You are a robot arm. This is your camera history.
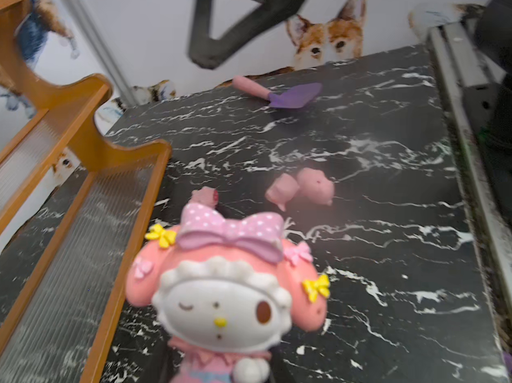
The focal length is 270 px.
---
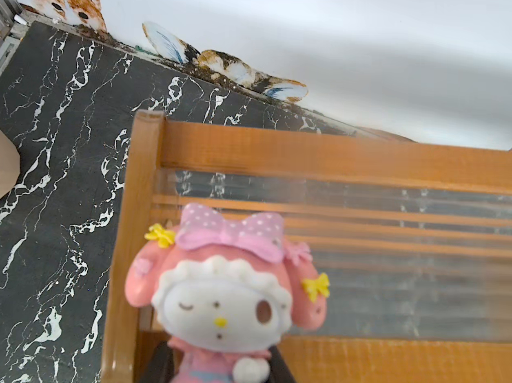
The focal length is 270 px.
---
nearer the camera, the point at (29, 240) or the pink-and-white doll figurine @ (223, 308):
the pink-and-white doll figurine @ (223, 308)
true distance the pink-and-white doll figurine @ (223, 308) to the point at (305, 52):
418 mm
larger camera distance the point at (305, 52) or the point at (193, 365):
the point at (305, 52)
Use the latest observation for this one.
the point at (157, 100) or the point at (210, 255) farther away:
the point at (157, 100)
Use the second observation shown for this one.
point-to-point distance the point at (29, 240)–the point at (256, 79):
422 mm
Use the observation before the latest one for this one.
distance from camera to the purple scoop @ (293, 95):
511 mm
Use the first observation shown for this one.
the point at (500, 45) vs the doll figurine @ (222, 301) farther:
the point at (500, 45)
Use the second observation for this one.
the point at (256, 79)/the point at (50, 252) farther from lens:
the point at (256, 79)
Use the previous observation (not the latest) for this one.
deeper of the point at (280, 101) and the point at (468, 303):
the point at (280, 101)
